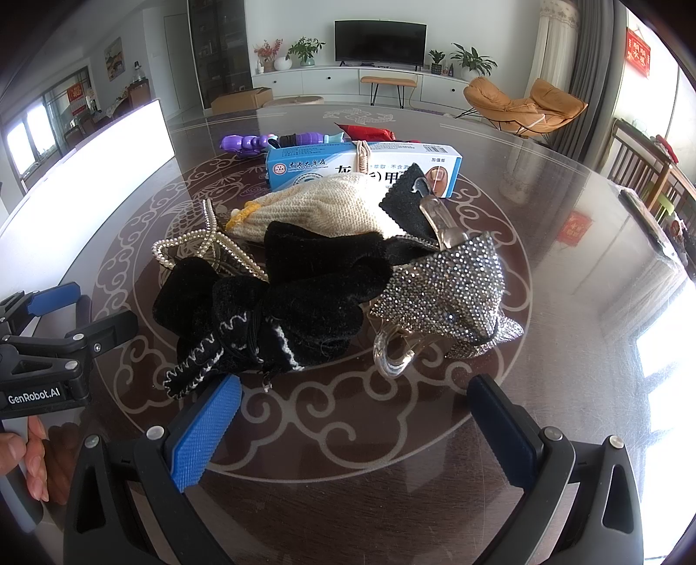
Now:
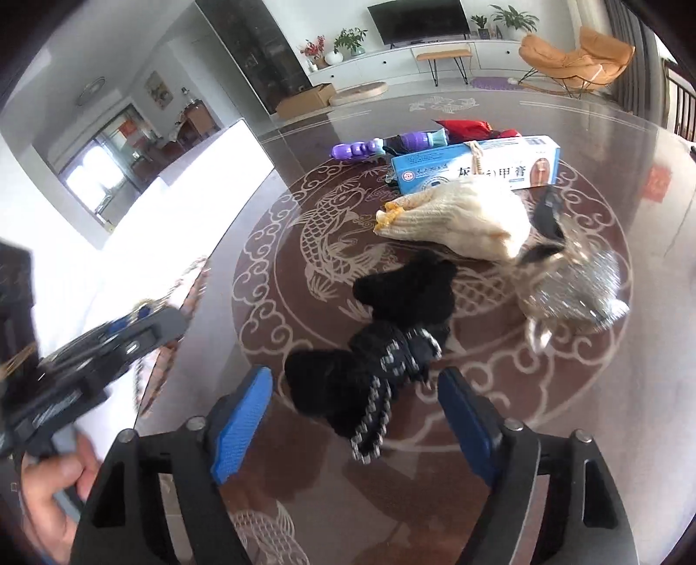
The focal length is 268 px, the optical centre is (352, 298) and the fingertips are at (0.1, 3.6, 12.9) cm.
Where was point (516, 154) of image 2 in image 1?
[409, 158]
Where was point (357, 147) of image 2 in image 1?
[249, 140]
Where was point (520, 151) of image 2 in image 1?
[415, 156]
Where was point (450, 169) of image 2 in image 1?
[329, 166]
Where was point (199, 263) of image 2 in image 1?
[78, 245]
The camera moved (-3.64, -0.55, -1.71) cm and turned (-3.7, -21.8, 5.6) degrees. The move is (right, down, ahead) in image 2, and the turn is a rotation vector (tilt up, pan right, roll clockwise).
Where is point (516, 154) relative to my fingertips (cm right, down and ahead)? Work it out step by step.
Match in image 1: (409, 158)
Lens distortion: too large to triangulate
Depth by eye ≈ 15.2 cm
Right of the camera ≈ 12.3 cm
Down from the camera ≈ -10.9 cm
Offset = (right, down, depth) - fingertips = (12.3, -10.9, 15.2) - (0.1, 3.6, 12.9) = (12.2, -14.5, 2.3) cm
Is that point where the fingertips would close? no
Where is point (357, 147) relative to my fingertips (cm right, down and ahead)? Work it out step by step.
Match in image 1: (249, 140)
Lens distortion: too large to triangulate
Depth by eye ≈ 24.6 cm
Right of the camera ≈ 0.5 cm
Down from the camera ≈ -15.7 cm
Offset = (right, down, depth) - fingertips = (0.5, -15.7, 24.6) - (0.1, 3.6, 12.9) = (0.4, -19.3, 11.7) cm
Is that point where the fingertips would close? no
